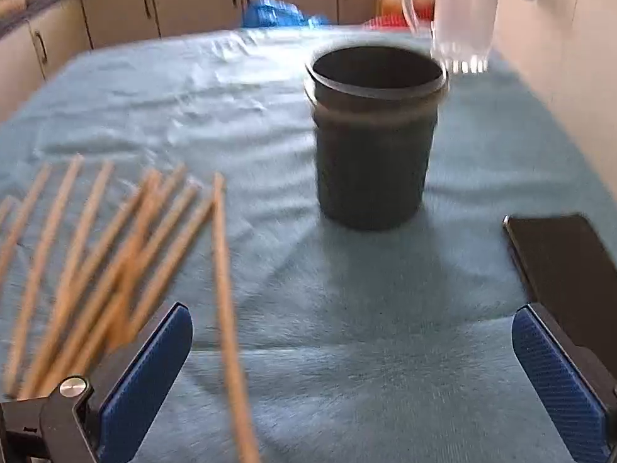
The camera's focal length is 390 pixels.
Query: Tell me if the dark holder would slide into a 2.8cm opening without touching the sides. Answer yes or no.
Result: no
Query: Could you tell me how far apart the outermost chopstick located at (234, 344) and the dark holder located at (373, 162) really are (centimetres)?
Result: The direct distance between the outermost chopstick and the dark holder works out to 12.2cm.
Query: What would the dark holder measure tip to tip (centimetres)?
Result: The longest visible dimension of the dark holder is 12.1cm.
